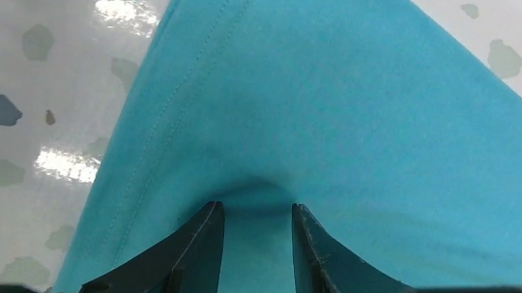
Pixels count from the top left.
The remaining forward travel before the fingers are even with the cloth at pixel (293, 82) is 3.4 cm.
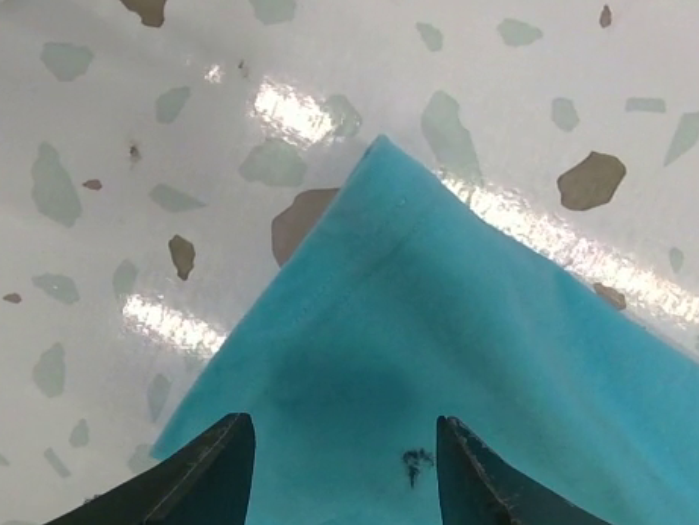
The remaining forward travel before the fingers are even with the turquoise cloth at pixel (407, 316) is 3.3 cm.
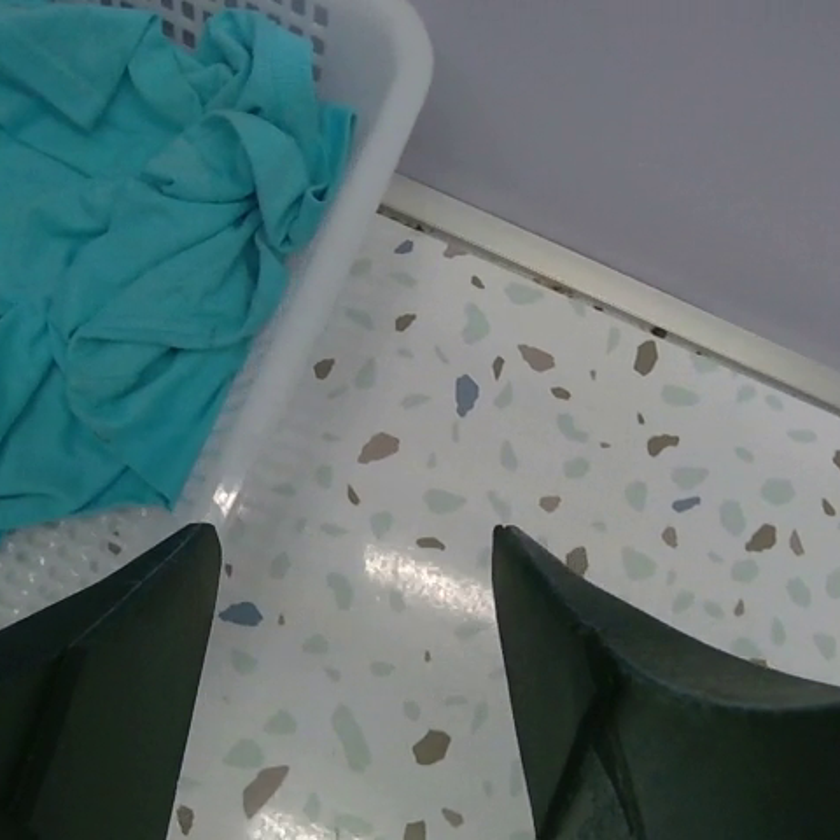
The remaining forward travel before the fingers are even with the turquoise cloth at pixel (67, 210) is 19.8 cm.
